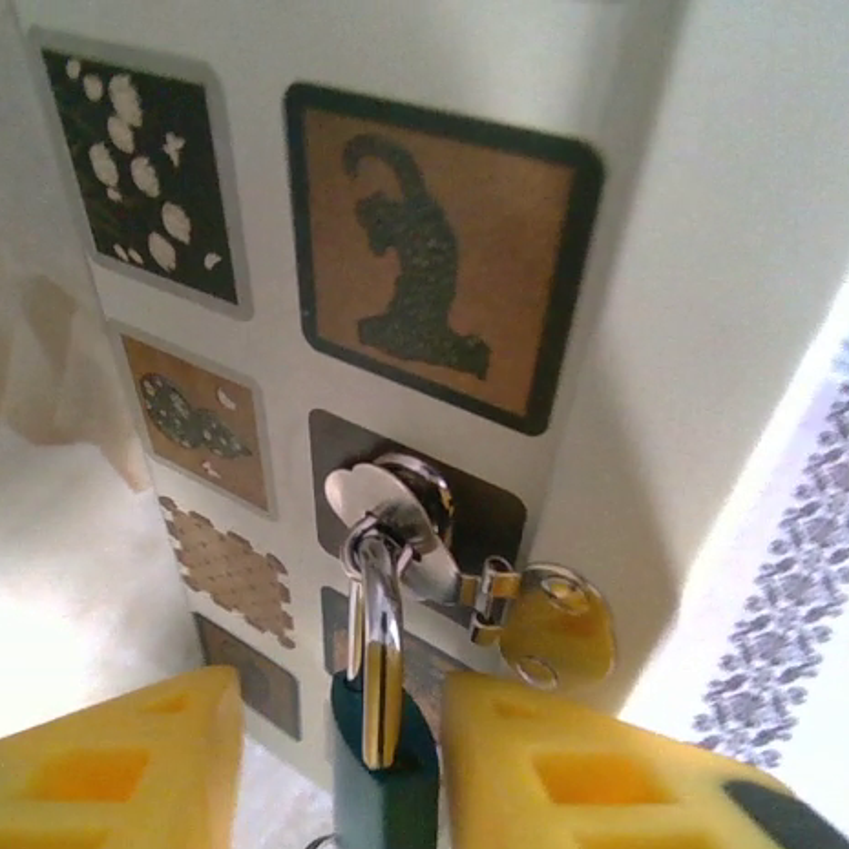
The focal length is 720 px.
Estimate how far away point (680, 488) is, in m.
0.067
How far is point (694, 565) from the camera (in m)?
0.071
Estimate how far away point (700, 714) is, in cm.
63.3
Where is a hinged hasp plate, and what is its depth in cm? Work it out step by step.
Position in the image: (557, 630)
Opposite edges: (325, 483), (613, 652)
Apparent size = √((613 − 325)² + (652 − 483)²) = 334 px
Actual size ≈ 4.0 cm
Depth = focal length × actual size / apparent size = 720 × 4.0 / 334 = 8.6 cm
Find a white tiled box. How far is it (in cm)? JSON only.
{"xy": [621, 274], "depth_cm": 5.9}
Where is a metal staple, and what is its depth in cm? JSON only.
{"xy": [358, 541], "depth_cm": 8.8}
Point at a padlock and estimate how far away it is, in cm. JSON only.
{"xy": [384, 795], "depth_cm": 8.5}
